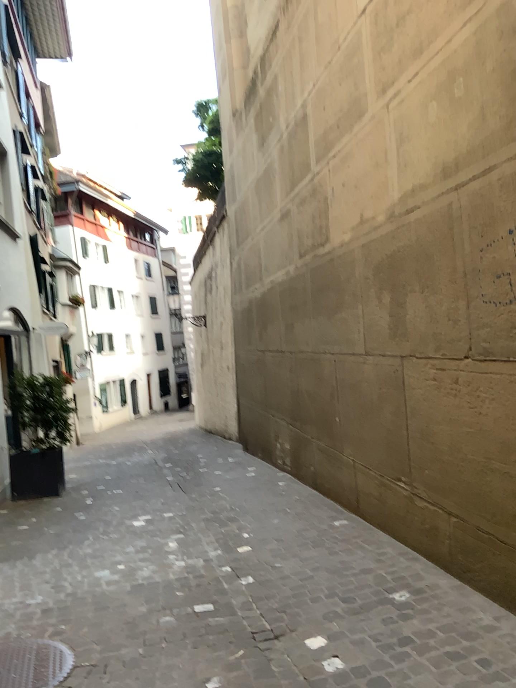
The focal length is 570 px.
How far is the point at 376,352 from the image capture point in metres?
4.20

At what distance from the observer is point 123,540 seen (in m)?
4.71

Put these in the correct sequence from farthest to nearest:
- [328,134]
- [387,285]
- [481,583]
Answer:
1. [328,134]
2. [387,285]
3. [481,583]

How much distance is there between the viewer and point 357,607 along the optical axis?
9.99ft

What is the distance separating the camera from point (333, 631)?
2.82 meters

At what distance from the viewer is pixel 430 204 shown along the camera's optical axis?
3270 millimetres

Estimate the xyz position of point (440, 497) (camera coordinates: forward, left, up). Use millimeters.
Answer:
(3395, -1093, -955)

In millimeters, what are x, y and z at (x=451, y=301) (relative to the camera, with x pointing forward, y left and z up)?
(3115, -1062, 193)

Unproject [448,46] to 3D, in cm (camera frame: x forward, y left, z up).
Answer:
(294, -99, 150)

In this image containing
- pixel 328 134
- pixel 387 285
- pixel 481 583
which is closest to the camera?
pixel 481 583

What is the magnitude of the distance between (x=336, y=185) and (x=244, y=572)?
10.1 ft

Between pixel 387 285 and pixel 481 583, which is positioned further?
pixel 387 285

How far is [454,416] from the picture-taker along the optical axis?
3.18 meters

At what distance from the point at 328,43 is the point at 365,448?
334 cm

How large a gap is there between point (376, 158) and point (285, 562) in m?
2.84

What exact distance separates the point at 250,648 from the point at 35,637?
4.04 feet

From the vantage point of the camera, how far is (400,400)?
3.86 metres

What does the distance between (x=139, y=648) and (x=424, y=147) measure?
3.09 m

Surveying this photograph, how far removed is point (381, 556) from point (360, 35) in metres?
3.59

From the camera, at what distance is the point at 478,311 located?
288 centimetres

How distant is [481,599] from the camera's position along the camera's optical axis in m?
2.94
